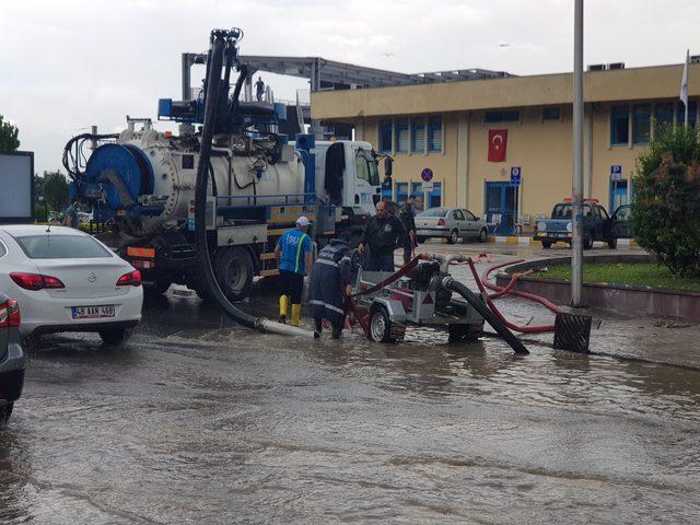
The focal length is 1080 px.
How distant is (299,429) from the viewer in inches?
338

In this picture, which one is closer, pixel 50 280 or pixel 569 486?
pixel 569 486

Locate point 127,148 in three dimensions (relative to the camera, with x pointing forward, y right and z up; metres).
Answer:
(18.77, -3.88, 1.99)

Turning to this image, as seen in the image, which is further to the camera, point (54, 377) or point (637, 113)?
point (637, 113)

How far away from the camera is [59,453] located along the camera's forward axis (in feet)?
25.4

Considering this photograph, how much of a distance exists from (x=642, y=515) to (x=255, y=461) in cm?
267

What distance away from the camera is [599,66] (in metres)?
49.4

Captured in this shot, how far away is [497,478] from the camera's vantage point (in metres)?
7.15

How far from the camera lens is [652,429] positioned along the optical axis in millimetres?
8898

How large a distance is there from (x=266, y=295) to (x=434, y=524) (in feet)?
50.3

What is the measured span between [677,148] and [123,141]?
31.9 ft

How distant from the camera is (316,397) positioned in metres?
10.0

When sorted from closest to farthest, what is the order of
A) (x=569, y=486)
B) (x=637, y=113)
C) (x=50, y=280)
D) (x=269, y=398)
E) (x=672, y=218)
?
(x=569, y=486) → (x=269, y=398) → (x=50, y=280) → (x=672, y=218) → (x=637, y=113)

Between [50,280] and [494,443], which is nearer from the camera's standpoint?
[494,443]

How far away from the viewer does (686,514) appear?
6.38 m

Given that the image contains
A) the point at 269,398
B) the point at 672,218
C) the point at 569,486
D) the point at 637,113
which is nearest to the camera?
the point at 569,486

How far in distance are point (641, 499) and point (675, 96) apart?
41.0 m

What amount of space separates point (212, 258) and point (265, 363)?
733 cm

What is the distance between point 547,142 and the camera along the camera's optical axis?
49406 millimetres

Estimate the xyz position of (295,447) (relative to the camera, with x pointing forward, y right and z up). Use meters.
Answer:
(7.94, -0.40, -1.37)

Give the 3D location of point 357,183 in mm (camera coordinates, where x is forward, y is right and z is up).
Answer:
(23359, 154, 1720)

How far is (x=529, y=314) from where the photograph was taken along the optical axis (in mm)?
17672

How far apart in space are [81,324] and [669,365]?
6.90m
